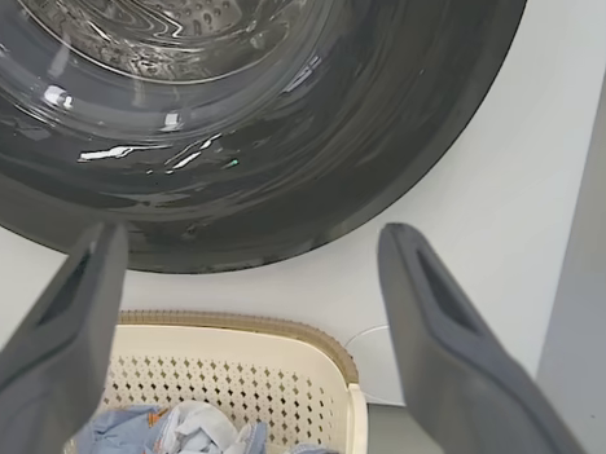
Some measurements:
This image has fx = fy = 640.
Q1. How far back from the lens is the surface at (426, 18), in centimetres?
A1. 33.9 cm

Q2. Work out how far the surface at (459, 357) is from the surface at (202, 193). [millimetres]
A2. 347 mm

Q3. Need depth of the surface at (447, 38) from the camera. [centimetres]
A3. 34.2 cm

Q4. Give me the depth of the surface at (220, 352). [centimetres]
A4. 55.0 cm

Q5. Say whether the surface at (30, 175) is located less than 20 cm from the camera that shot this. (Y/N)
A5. N

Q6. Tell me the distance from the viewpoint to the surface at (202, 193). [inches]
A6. 16.5 in

